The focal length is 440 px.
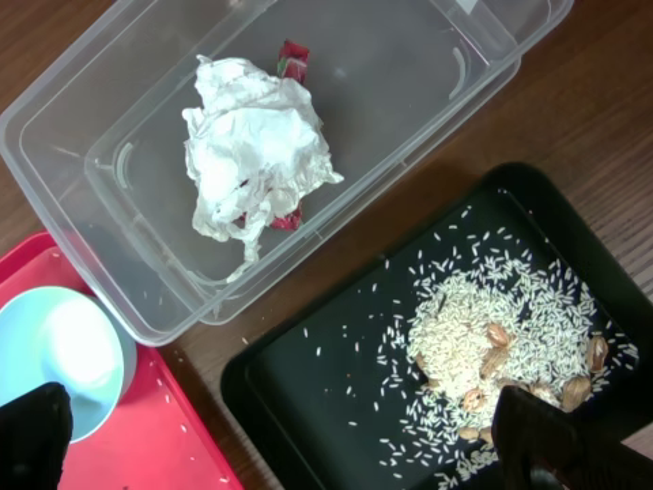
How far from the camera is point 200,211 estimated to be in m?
0.33

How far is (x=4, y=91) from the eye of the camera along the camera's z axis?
373mm

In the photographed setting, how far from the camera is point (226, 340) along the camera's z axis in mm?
354

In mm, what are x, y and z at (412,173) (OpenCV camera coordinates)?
(66, -56, 352)

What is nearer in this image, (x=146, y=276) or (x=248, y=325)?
(x=146, y=276)

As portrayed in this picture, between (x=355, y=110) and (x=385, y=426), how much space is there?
24.6 cm

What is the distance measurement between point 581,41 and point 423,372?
0.902ft

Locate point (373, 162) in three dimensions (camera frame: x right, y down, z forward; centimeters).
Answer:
(3.6, -6.4, 35.1)

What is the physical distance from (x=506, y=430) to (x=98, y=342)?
0.35 meters

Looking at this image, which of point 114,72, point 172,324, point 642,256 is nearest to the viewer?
point 172,324

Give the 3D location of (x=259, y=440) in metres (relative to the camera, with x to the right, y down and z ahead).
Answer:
(-0.052, 0.150, 0.334)

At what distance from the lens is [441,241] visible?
13.63 inches

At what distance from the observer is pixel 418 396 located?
34.3 cm

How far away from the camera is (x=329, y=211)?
0.830 ft

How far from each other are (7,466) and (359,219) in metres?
0.30

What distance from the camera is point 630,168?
34.3cm

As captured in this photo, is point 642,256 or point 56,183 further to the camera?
point 642,256

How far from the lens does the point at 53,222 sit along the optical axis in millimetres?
258

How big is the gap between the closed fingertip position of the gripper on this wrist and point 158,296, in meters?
0.23

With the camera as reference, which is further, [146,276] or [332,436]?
[332,436]

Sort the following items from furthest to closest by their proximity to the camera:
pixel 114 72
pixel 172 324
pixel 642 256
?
pixel 642 256 → pixel 114 72 → pixel 172 324

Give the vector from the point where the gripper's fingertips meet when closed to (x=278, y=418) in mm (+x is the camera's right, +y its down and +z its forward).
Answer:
(-29, 104, 255)

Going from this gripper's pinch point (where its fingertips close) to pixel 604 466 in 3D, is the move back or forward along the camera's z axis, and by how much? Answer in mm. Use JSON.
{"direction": "back", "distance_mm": 26}

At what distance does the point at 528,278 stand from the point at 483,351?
64 mm

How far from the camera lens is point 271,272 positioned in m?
0.35

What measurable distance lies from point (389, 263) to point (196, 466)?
22.6cm

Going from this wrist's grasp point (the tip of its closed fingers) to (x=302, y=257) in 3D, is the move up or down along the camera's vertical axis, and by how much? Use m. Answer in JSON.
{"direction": "up", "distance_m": 0.024}
